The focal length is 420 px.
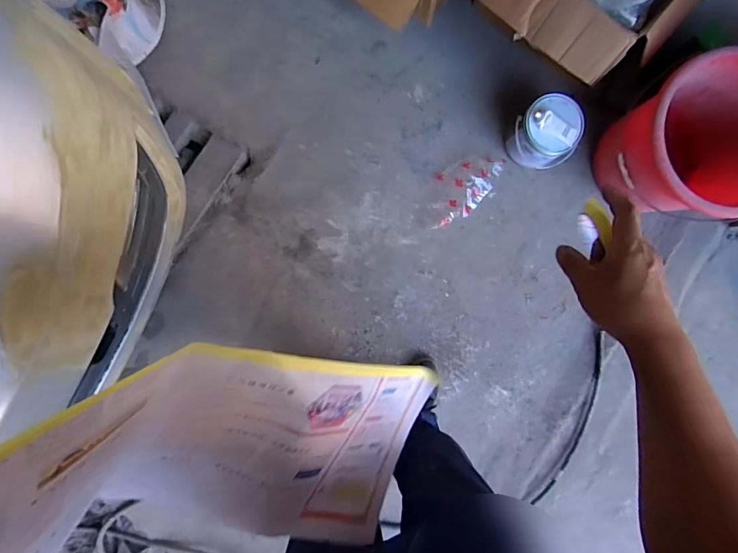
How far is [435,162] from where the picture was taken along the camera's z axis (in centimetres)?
122.7

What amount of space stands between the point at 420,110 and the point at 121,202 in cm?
89.2

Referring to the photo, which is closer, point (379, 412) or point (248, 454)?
point (248, 454)

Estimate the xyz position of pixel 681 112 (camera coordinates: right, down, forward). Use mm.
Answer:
(911, -478, 1161)

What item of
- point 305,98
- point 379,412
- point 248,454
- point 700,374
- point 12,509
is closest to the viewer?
point 12,509

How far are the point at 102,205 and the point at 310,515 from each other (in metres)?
0.516

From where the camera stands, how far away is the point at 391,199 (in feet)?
4.005

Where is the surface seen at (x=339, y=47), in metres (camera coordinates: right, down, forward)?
(-0.084, -0.671, 1.217)

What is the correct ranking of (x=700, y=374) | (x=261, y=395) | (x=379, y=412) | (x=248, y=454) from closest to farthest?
(x=700, y=374) → (x=261, y=395) → (x=248, y=454) → (x=379, y=412)

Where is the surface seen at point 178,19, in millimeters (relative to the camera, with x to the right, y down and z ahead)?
(-547, -742, 1219)

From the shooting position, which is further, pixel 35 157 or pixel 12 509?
pixel 35 157

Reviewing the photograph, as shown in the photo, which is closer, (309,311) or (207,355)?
(207,355)

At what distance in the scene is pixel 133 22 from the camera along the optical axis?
1.089 metres

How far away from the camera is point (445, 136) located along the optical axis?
4.095ft

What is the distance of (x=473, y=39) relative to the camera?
1.190 m

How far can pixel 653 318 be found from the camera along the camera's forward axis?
0.335m

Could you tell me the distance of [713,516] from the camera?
1.011 ft

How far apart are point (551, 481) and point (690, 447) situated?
3.524ft

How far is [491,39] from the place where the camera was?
1173 millimetres

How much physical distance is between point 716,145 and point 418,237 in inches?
33.57

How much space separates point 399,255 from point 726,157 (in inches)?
36.07

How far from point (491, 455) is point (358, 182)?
0.894 meters

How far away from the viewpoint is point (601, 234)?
0.393 meters
